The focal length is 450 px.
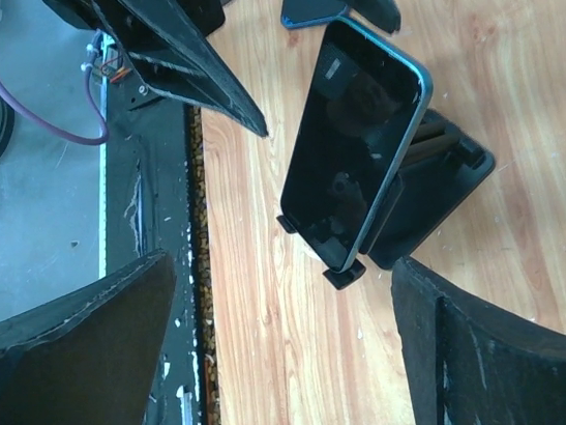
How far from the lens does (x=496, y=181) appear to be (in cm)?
30.8

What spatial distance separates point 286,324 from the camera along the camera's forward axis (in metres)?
0.370

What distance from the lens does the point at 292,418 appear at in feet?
1.156

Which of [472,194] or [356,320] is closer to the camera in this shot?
[472,194]

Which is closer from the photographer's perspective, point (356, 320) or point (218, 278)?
point (356, 320)

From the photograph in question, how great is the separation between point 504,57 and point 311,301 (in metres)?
0.238

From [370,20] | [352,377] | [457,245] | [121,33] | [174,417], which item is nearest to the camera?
[121,33]

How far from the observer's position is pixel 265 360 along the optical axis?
374 millimetres

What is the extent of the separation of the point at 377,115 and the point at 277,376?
23.9cm

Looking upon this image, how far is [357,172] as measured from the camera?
24.8 cm

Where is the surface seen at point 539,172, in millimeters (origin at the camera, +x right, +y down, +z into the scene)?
(176, -27, 295)

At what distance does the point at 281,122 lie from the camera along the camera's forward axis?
1.353 feet

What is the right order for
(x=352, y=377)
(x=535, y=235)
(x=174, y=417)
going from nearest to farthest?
(x=535, y=235) → (x=352, y=377) → (x=174, y=417)

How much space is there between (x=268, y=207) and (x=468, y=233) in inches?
6.75

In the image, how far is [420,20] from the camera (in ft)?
1.186

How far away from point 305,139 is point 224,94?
8.0 cm

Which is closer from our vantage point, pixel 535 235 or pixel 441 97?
pixel 535 235

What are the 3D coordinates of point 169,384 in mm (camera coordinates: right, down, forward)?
(-106, 160, 420)

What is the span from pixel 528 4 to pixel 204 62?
264 millimetres

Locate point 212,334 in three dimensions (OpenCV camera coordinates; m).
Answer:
(-0.065, 0.114, 0.420)

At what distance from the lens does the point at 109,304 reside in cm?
10.1

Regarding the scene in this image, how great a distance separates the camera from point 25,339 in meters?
0.078

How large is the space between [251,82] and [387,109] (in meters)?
0.252
